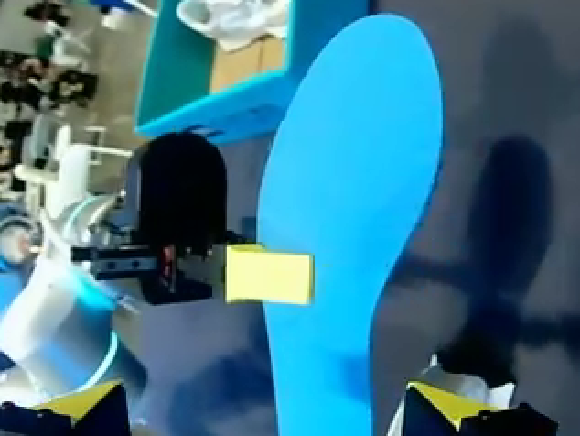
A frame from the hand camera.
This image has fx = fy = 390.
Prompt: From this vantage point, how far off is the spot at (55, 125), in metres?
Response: 3.374 m

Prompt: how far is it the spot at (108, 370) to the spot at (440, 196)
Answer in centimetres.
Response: 36.8 cm

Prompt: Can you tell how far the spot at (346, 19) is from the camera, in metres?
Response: 0.417 m

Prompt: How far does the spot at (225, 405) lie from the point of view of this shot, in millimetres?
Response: 591 mm

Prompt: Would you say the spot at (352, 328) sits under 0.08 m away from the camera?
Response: no

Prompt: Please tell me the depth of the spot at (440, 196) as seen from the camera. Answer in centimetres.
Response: 37.8 cm

